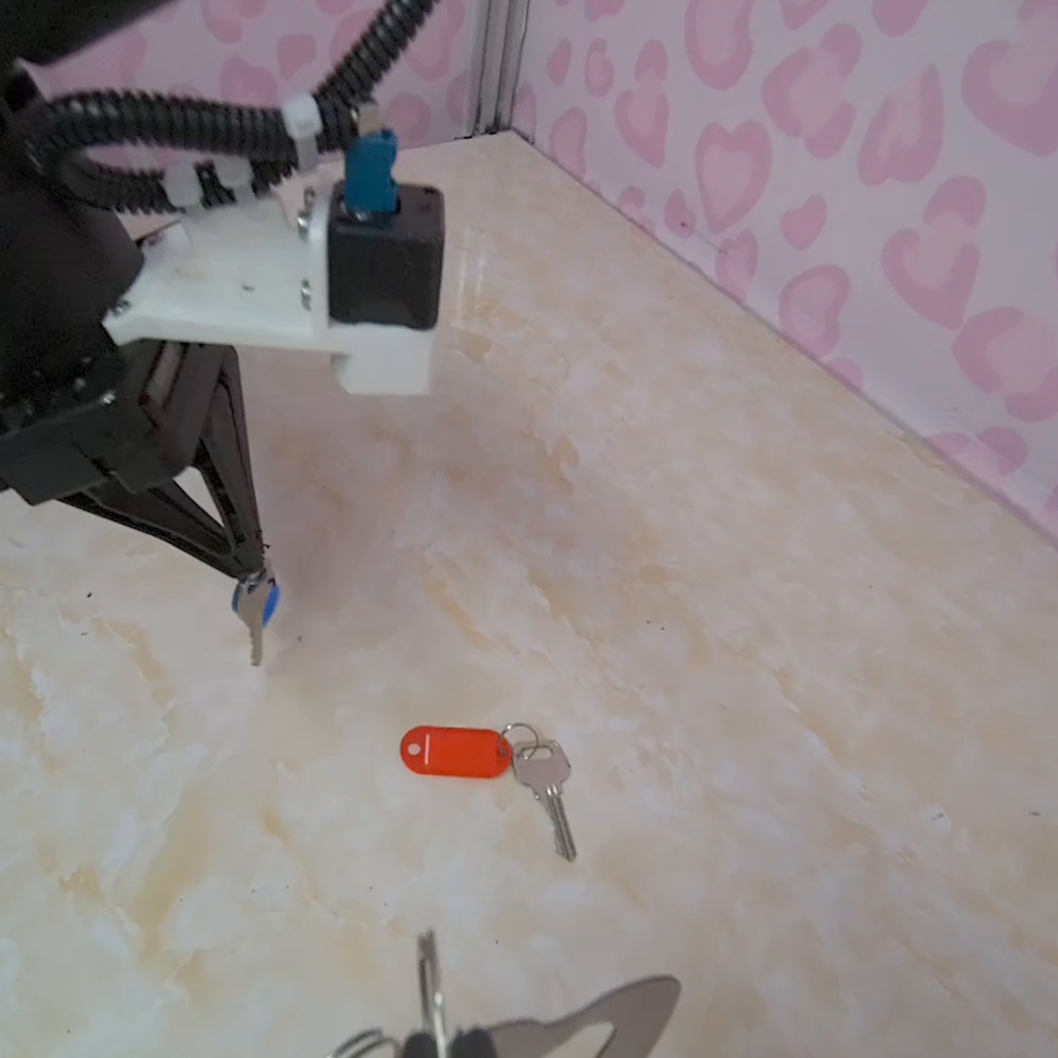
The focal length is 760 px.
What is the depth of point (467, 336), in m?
0.53
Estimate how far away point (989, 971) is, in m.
0.30
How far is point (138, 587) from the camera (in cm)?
37.5
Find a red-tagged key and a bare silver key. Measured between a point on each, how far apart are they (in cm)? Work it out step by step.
Red-tagged key: at (466, 754), depth ≈ 33.5 cm
Bare silver key: at (542, 763), depth ≈ 33.8 cm
Difference in the image plane ≈ 3.4 cm
Depth difference = 33.8 − 33.5 = 0.3 cm
Total distance = √(difference in the image plane² + depth difference²) = √(3.4² + 0.3²) = 3.4 cm
